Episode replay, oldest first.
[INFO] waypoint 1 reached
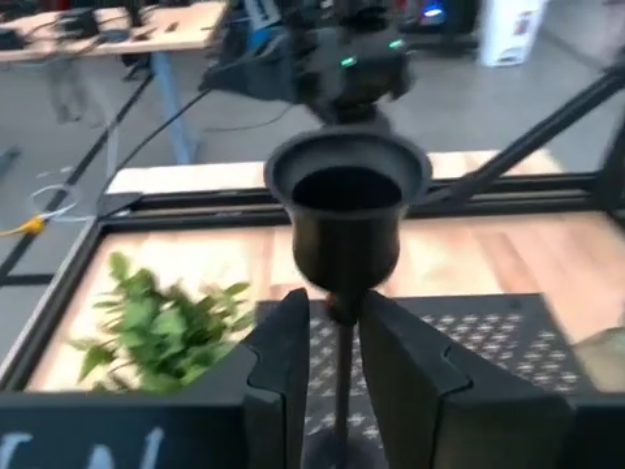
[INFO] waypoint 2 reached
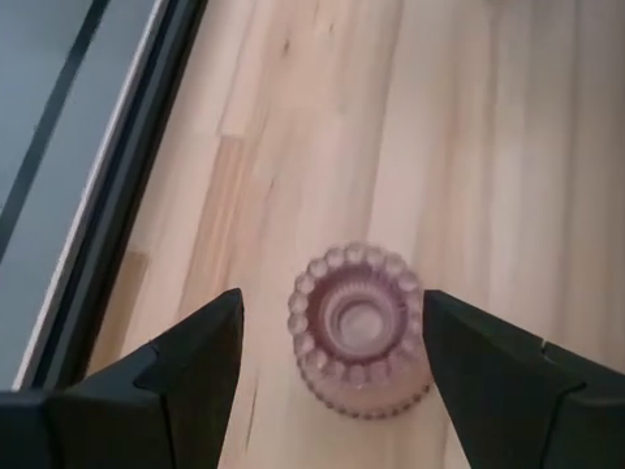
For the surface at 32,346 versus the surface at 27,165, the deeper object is the surface at 27,165.
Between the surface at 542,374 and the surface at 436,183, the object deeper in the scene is the surface at 436,183.
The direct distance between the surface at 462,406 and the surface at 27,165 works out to 62.8 inches.
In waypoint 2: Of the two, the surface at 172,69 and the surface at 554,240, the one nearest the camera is the surface at 554,240.
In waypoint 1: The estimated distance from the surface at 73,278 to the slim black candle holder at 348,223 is 21.3 inches.
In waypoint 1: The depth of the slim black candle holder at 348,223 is 3.5 inches.
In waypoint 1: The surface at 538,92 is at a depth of 122.3 inches.
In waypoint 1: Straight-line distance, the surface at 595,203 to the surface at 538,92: 115.9 inches.
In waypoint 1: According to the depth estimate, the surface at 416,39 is 154.0 inches from the camera.
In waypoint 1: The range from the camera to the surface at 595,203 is 24.4 inches.
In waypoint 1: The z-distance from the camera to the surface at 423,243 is 22.8 inches.
